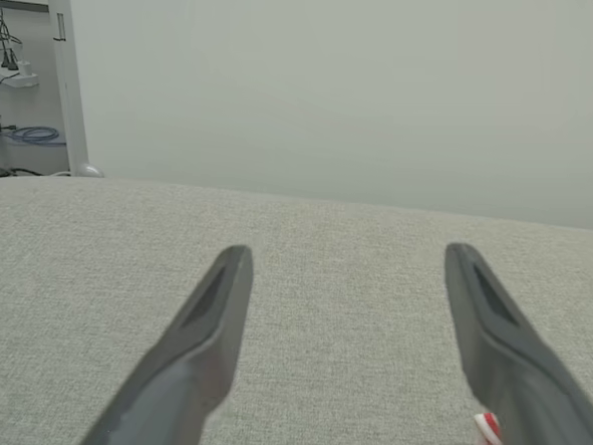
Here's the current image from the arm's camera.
[request] Of the two, the spot at (12, 98) and the spot at (42, 155), which is closest to the camera?
[reply] the spot at (42, 155)
[request] is the spot at (91, 375) behind the spot at (38, 14) depth-wise
Return a boolean.
[reply] false
[request] If I'm looking through this camera, how far away is the spot at (573, 100)? Report lengths in cm. Roughly is fine.
[reply] approximately 64 cm
[request] how far away is the spot at (494, 66) from the camera in this shot
Report lengths in cm. Roughly is fine.
[reply] approximately 63 cm
[request] Depth reading at the spot at (37, 114)? Report lengths in cm. Roughly is fine.
[reply] approximately 161 cm
